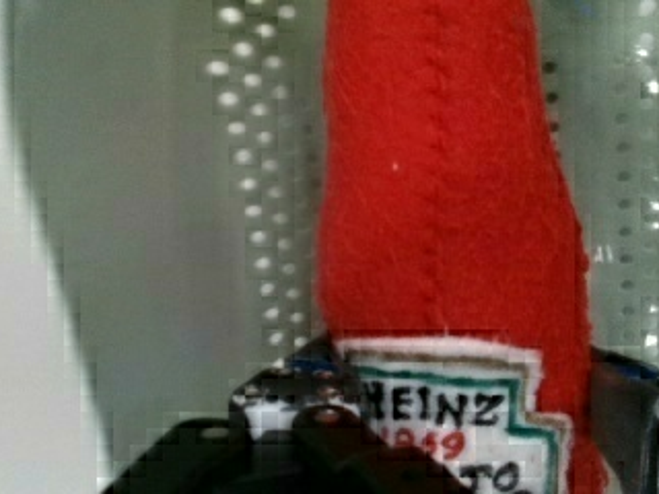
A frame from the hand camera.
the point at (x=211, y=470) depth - 95 millimetres
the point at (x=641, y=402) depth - 126 millimetres
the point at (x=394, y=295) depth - 131 millimetres
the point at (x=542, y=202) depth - 134 millimetres
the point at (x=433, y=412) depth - 130 millimetres
